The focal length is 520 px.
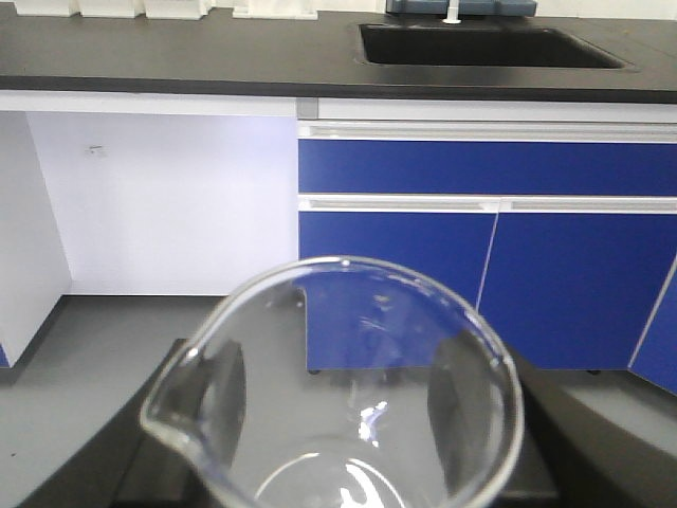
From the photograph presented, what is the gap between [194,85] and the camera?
87.5cm

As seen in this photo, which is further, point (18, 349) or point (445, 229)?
point (18, 349)

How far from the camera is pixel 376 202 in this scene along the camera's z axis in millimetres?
1020

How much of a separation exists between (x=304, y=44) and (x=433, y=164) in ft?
1.300

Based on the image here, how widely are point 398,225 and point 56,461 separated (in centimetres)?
88.8

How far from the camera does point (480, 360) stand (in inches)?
4.05

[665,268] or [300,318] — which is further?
[665,268]

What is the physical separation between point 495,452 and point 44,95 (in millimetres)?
989

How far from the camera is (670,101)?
91.5cm

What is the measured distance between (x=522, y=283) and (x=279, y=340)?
1.102 meters

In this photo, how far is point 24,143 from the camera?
1.273 m

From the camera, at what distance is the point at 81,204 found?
1414 mm

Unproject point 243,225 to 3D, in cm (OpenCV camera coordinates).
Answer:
(-25.6, -3.0, 146.1)

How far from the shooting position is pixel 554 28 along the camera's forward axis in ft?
4.434

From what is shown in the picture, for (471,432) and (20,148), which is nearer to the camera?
(471,432)

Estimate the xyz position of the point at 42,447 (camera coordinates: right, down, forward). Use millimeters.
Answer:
(-643, 463, 1163)

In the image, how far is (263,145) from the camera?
4.388 ft

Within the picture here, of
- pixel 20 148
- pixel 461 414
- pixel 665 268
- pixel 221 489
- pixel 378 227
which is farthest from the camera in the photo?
pixel 20 148

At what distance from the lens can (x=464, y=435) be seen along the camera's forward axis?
10.0cm

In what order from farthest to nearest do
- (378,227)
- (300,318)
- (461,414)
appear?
1. (378,227)
2. (300,318)
3. (461,414)

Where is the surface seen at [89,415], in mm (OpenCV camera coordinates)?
(-575, 419, 1238)

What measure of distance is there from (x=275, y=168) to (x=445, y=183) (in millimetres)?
525

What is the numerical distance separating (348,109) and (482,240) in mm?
396
